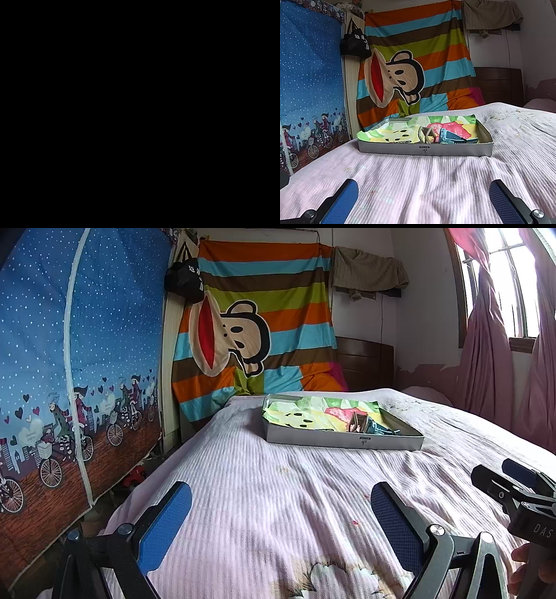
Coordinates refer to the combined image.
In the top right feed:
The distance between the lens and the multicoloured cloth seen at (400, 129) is 56.9 cm.
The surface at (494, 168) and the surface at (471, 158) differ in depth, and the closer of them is the surface at (494, 168).
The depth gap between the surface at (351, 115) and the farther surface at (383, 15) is 26.4 cm.
